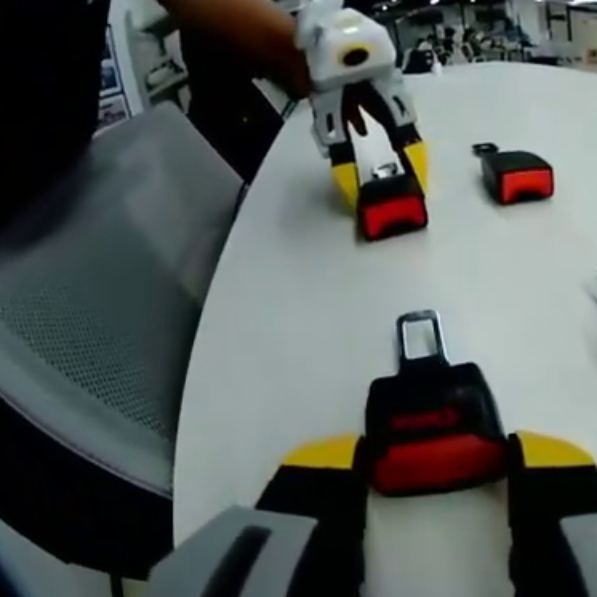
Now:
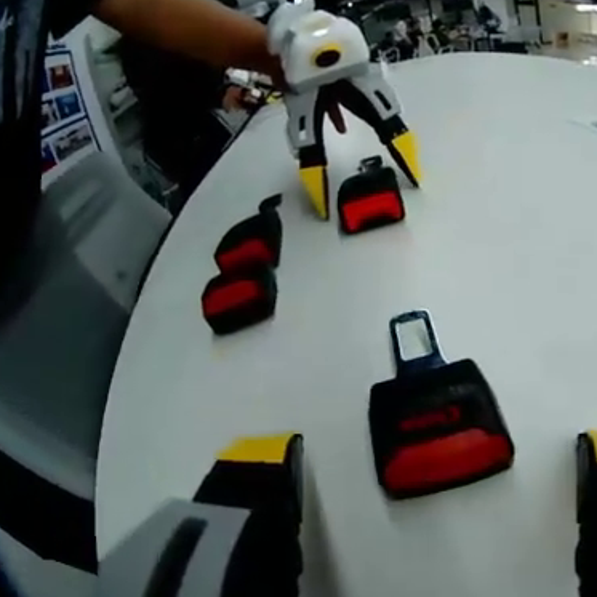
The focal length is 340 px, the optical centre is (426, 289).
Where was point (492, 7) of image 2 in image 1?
[524, 19]
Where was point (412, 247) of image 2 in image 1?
[563, 219]
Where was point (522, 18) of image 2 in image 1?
[554, 33]
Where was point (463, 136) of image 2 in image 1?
[558, 135]
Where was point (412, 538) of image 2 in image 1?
out of view
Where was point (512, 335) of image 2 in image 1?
out of view
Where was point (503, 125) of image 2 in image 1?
[590, 130]
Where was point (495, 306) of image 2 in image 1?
out of view
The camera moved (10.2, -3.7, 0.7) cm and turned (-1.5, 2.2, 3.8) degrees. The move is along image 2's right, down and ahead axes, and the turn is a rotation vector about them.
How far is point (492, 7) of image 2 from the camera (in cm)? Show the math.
Same point in image 1: (524, 19)
Lens distortion: too large to triangulate
Estimated depth: about 427.1 cm
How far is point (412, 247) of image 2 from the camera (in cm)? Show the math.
Same point in image 1: (563, 219)
Lens distortion: too large to triangulate
Estimated depth: about 23.7 cm
